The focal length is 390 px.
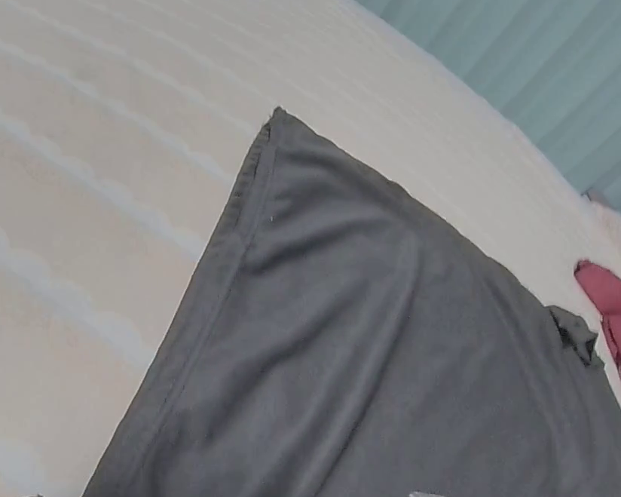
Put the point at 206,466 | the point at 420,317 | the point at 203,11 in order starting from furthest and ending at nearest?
1. the point at 203,11
2. the point at 420,317
3. the point at 206,466

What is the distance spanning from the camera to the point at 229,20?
0.511 meters

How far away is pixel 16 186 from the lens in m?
0.184

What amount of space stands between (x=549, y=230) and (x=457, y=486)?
66.0 centimetres

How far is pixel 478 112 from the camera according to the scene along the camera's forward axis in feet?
3.377

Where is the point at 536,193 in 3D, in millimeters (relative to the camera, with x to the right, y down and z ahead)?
(512, -134, 860)

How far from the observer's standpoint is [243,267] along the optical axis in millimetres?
234

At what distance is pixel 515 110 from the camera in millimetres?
1565

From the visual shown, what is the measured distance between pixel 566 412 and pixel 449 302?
7.68 inches

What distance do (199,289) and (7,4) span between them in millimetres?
380

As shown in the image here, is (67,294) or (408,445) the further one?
(408,445)

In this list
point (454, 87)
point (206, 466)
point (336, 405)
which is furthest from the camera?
point (454, 87)

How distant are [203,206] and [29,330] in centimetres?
14.0

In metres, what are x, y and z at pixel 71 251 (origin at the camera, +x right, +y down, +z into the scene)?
(-0.124, -0.002, 0.181)

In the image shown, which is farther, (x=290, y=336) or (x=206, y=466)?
(x=290, y=336)

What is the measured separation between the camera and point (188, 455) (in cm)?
15.0

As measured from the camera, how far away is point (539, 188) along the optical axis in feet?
3.008

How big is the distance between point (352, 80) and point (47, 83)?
1.463 feet

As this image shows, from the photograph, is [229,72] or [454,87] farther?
[454,87]

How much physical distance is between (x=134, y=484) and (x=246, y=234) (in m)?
0.163

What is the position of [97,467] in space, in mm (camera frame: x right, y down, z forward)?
(-84, 89, 127)

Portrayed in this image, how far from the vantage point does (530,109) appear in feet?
5.066

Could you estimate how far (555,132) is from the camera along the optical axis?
156.5 cm
